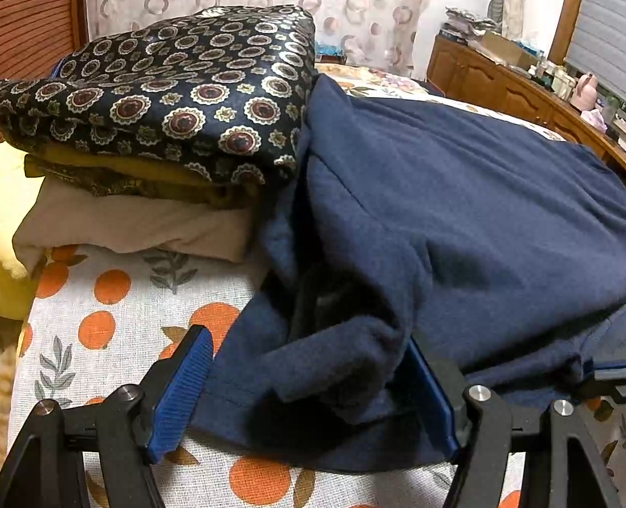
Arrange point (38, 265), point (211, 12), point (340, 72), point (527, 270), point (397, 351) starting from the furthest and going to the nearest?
point (340, 72) > point (211, 12) > point (527, 270) > point (38, 265) > point (397, 351)

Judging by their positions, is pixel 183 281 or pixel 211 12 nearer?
pixel 183 281

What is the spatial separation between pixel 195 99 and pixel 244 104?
0.066 ft

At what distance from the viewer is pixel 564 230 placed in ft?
0.643

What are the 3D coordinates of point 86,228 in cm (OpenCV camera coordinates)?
(-11.9, -1.3, 13.3)

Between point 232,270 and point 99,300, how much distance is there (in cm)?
6.8

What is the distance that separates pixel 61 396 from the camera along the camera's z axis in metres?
0.089

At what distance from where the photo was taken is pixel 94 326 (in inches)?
4.45

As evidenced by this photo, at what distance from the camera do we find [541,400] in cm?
11.5

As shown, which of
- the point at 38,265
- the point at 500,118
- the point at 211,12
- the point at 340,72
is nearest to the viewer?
the point at 38,265

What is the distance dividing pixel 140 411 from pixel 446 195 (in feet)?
0.633

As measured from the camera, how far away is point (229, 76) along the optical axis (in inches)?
4.88

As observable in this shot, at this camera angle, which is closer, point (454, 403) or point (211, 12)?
point (454, 403)

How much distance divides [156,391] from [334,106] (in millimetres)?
191

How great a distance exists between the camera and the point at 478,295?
0.140 metres

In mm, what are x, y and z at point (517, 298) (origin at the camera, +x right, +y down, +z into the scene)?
(110, 24, 141)

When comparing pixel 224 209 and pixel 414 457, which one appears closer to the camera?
pixel 414 457

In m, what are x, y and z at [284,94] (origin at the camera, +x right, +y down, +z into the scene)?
(-0.012, -0.072, 0.128)

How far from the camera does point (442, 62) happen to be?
1756mm

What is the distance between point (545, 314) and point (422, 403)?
0.108 meters

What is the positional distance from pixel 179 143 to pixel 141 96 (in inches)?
1.07

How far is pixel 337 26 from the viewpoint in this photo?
1.596 m

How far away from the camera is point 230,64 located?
13.5cm
